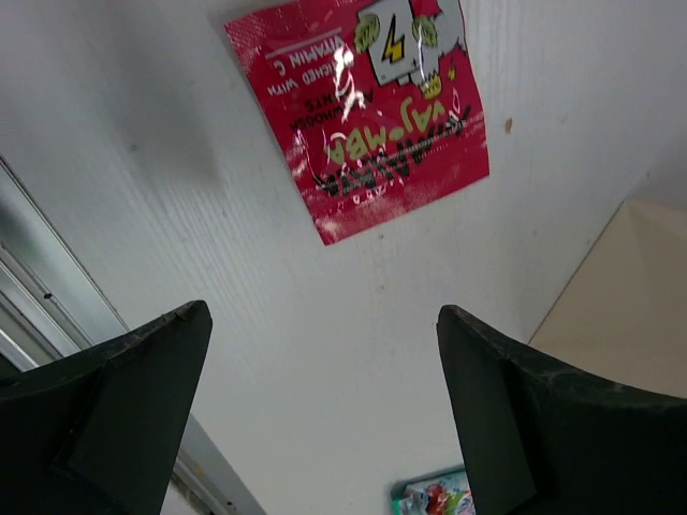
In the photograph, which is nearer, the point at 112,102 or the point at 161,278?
the point at 112,102

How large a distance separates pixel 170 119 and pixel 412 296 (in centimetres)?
15.8

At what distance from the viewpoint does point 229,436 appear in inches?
11.20

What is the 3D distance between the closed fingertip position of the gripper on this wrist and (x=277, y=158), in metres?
0.07

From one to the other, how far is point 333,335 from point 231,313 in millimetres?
62

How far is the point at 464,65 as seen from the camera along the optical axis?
0.17 m

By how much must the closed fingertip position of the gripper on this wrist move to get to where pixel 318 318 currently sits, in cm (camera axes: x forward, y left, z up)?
(9.1, 0.4, -1.5)

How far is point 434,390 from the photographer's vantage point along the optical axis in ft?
1.01

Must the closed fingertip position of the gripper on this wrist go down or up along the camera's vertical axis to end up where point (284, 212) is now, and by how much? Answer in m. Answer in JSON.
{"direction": "up", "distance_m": 0.040}

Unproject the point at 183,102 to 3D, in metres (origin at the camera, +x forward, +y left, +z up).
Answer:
(0.161, 0.058, 0.061)

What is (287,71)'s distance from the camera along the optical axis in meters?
0.16

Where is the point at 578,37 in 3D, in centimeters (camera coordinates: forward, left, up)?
(18.0, -10.5, 9.7)

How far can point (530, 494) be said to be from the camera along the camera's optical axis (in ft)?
0.25

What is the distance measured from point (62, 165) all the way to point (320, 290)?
5.12 inches

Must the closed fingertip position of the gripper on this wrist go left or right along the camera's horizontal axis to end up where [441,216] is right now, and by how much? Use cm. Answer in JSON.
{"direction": "right", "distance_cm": 6.1}

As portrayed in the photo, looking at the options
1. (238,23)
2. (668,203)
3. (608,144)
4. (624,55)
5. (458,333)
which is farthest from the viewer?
(668,203)

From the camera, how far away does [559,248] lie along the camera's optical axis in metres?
0.25

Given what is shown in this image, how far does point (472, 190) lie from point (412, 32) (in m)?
0.09

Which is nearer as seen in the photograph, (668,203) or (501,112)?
(501,112)

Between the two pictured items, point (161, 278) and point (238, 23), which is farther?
point (161, 278)

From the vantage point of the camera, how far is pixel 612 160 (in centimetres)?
22.2

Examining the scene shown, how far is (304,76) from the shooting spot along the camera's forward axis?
0.16 m

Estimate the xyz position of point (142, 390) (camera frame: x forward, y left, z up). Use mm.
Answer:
(100, 46, -31)

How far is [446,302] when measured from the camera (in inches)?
10.08

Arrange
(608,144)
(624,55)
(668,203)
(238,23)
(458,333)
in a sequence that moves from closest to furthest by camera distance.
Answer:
(458,333)
(238,23)
(624,55)
(608,144)
(668,203)

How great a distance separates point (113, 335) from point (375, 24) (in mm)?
191

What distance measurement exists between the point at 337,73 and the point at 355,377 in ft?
0.62
